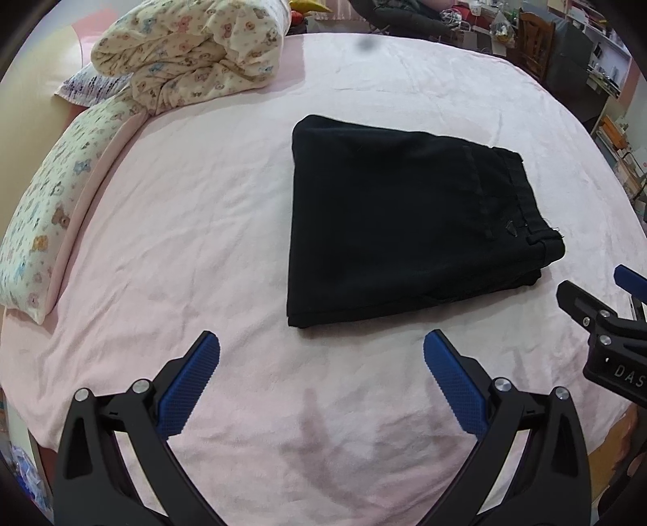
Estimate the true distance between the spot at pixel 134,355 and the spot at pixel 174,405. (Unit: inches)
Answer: roughly 9.2 inches
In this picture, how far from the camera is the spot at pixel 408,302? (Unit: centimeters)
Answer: I'd say 20.3 centimeters.
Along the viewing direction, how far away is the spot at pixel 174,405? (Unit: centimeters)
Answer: That's 6.5 centimeters.
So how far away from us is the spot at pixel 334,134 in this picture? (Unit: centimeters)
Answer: Depth: 26.0 centimeters.
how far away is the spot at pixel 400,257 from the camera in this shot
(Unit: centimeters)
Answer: Depth: 21.8 centimeters.
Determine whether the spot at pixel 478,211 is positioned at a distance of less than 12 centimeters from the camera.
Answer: No.
